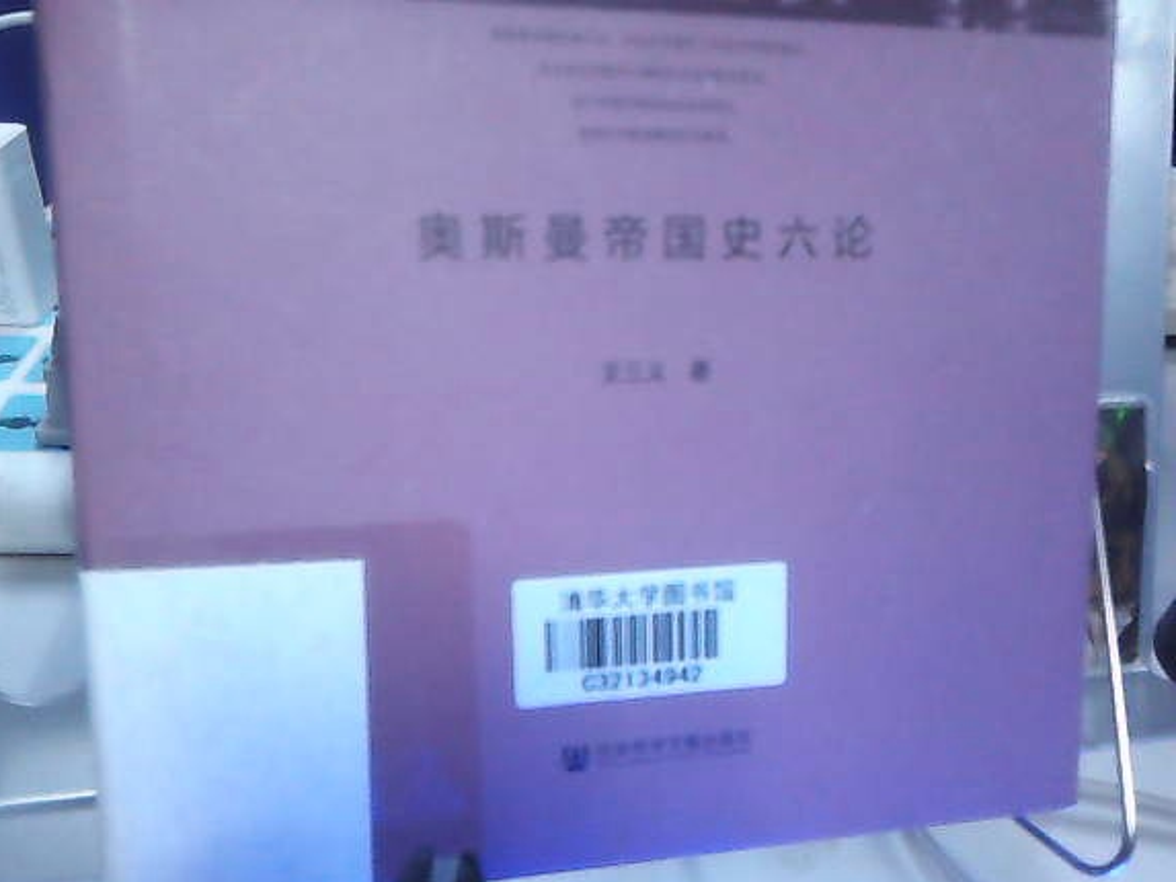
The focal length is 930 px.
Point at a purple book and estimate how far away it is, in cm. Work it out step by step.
Pixel: (581, 411)
Opposite edges: (76, 461), (1092, 461)
Size in pixels = 1092 - 76 = 1016 px
Actual size: about 14.8 cm
Depth = focal length * actual size / size in pixels = 930 * 14.8 / 1016 = 13.5 cm
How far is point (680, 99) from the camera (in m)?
0.12
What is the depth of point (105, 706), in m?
0.12
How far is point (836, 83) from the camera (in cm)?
12.7
